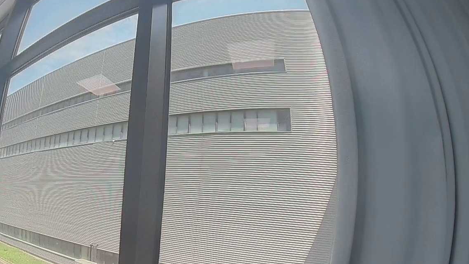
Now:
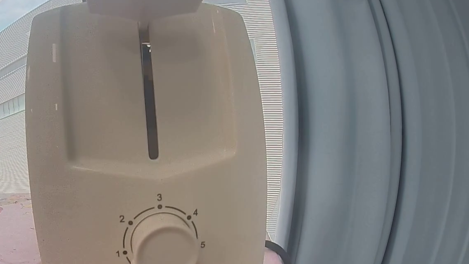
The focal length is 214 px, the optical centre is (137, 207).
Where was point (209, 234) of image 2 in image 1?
out of view
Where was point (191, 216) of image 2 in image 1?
out of view
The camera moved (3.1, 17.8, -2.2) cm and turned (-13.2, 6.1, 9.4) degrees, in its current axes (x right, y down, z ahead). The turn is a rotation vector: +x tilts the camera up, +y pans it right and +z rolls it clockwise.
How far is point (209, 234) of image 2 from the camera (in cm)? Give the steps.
Match in image 1: out of view, so can't triangulate
Depth ≈ 10.2 cm
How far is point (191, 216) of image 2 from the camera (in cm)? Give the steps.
Match in image 1: out of view, so can't triangulate
Depth ≈ 9.9 cm
